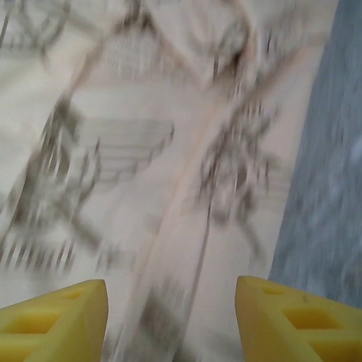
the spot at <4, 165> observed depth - 16.2 centimeters
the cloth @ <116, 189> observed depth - 18.2 centimeters
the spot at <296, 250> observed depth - 22.7 centimeters
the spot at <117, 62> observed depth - 20.3 centimeters
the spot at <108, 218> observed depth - 17.7 centimeters
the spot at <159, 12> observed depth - 22.6 centimeters
